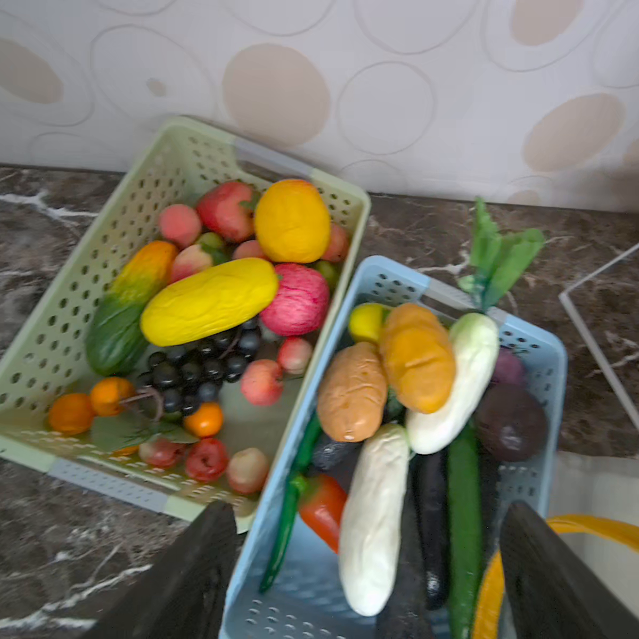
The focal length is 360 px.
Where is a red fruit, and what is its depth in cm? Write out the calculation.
Location: (227, 203)
Edges: (223, 238), (228, 182)
Apparent size = √((228 − 223)² + (238 − 182)²) = 56 px
Actual size ≈ 5.5 cm
Distance from the camera = focal length × actual size / apparent size = 360 × 5.5 / 56 = 35.4 cm
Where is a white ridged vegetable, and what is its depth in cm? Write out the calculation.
Location: (433, 429)
Edges: (418, 454), (489, 317)
Apparent size = √((489 − 418)² + (454 − 317)²) = 154 px
Actual size ≈ 12.9 cm
Distance from the camera = focal length × actual size / apparent size = 360 × 12.9 / 154 = 30.2 cm
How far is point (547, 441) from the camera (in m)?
0.31
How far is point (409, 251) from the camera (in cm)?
44.2
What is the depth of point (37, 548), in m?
0.29
